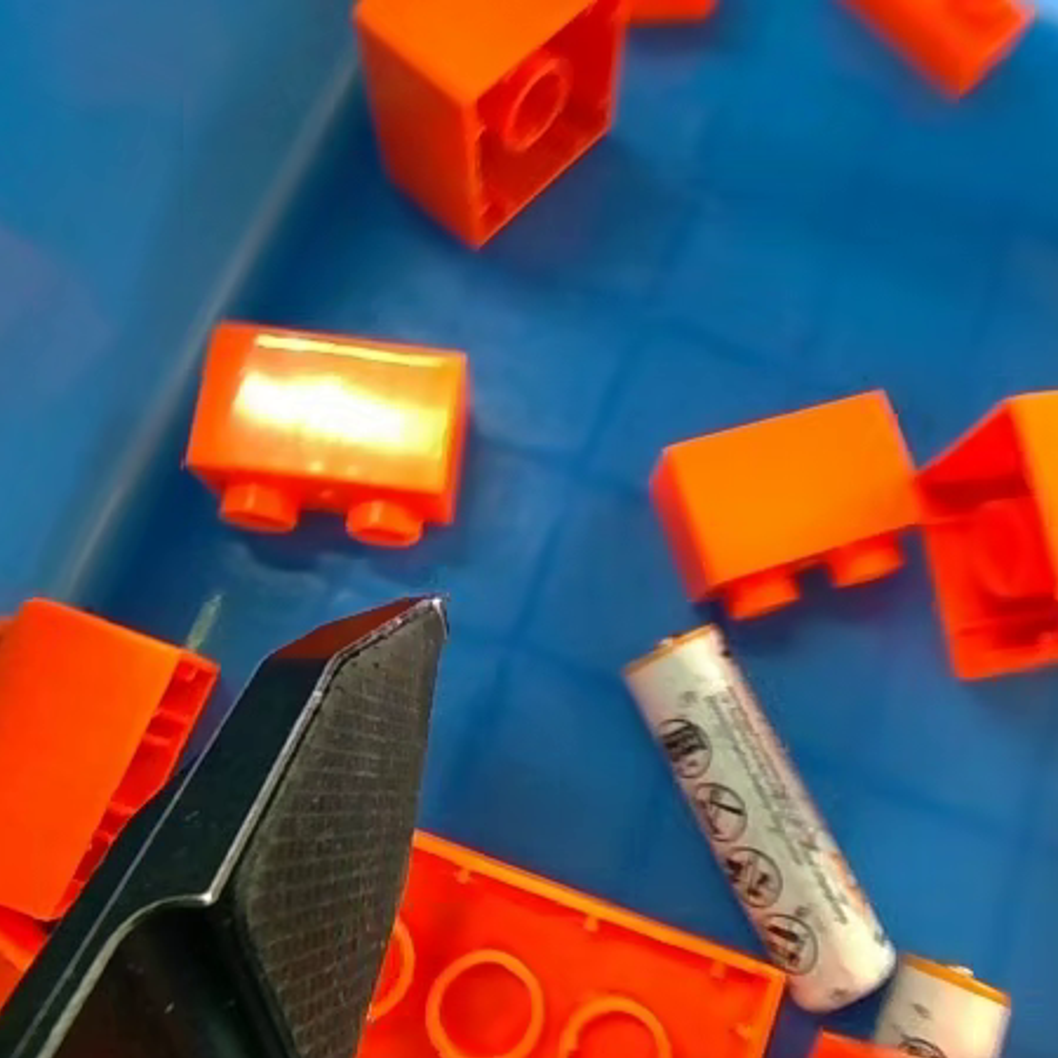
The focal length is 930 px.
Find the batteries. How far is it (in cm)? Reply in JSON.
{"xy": [760, 814], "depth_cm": 12.0}
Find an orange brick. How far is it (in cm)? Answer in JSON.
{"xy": [544, 1012], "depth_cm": 10.8}
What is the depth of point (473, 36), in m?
0.123
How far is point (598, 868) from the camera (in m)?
0.125
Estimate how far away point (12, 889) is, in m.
0.095
